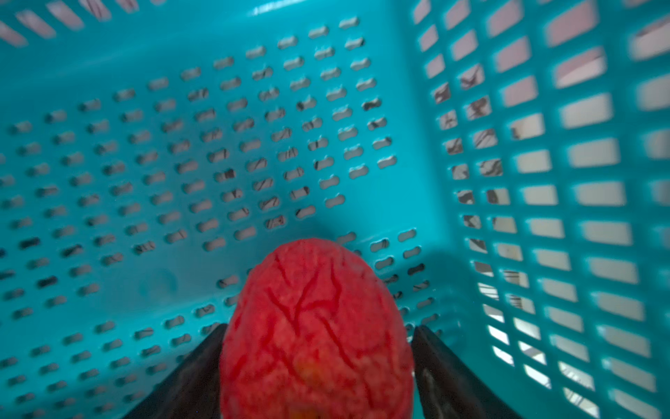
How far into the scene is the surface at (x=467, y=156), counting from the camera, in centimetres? It's about 9.2 cm away.
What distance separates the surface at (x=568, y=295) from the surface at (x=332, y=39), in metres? Around 0.127 m, point to point.
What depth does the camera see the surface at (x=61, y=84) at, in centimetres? The depth is 9.8 cm.
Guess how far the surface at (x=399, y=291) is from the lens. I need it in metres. Estimated at 0.122 m.
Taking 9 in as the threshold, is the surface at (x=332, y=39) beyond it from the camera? No.
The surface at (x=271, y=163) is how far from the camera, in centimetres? Approximately 11.0 cm.
